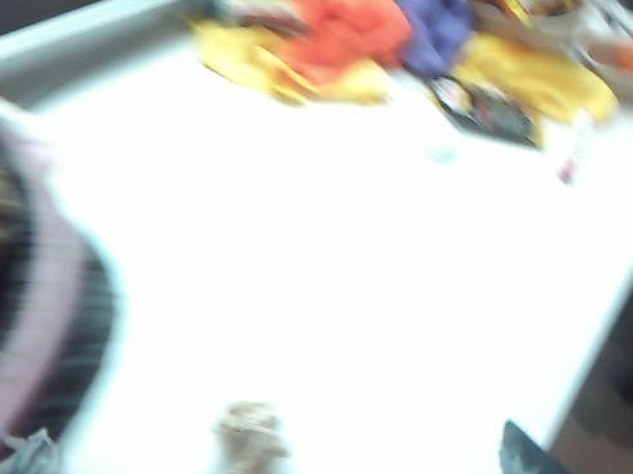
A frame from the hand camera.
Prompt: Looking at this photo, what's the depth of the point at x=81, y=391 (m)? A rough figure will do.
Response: ~0.19 m

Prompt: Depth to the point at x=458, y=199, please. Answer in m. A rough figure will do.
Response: ~0.64 m

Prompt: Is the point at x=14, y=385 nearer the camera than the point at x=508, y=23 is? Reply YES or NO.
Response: YES

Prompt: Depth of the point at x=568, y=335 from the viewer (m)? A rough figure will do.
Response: ~0.54 m

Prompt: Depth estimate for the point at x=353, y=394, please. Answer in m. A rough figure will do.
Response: ~0.47 m

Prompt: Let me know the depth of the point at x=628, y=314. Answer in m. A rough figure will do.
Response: ~1.44 m

